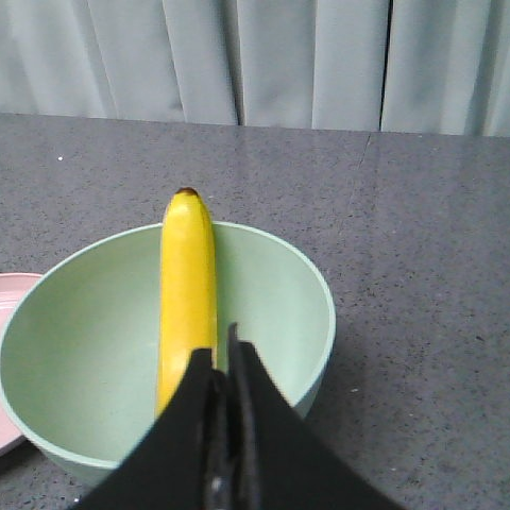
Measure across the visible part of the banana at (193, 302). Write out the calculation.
Physical size ≈ 3.7 cm
Edge pixels: (161, 301), (216, 303)
Apparent size = √((216 − 161)² + (303 − 301)²) = 55 px
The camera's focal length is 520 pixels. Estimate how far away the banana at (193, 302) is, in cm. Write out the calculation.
Depth = focal length × physical size ÷ apparent size = 520 × 3.7 ÷ 55 = 35.0 cm
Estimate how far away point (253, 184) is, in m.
0.626
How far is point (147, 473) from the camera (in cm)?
6.9
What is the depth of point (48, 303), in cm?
35.6
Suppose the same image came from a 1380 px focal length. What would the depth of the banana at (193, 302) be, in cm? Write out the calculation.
Depth = focal length × physical size ÷ apparent size = 1380 × 3.7 ÷ 55 = 92.8 cm
